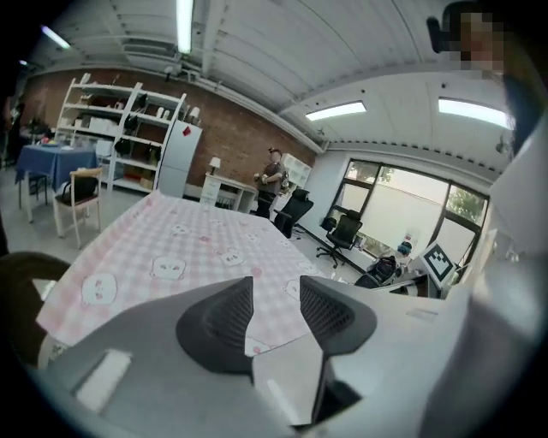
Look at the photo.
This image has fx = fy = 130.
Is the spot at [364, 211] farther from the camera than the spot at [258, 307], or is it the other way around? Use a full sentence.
Comparing the spot at [364, 211] with the spot at [258, 307], the object at greater depth is the spot at [364, 211].
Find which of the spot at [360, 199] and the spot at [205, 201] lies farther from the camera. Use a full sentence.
Between the spot at [360, 199] and the spot at [205, 201], the more distant from the lens is the spot at [360, 199].
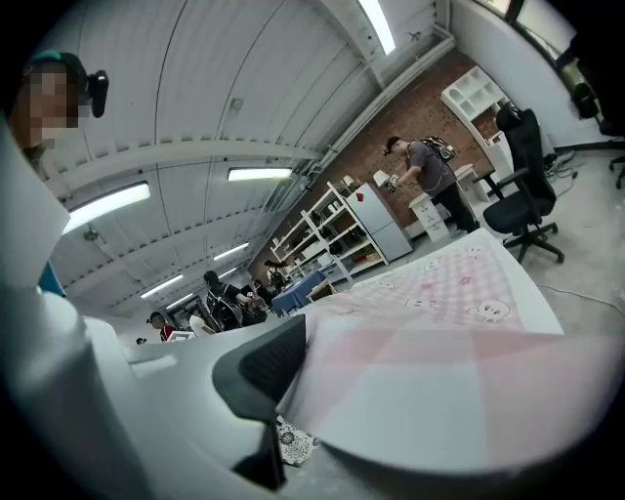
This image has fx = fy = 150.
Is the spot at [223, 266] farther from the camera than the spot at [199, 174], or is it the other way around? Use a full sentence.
Comparing the spot at [223, 266] with the spot at [199, 174], the object at greater depth is the spot at [223, 266].
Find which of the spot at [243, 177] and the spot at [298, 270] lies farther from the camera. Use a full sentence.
Between the spot at [243, 177] and the spot at [298, 270], the more distant from the lens is the spot at [298, 270].
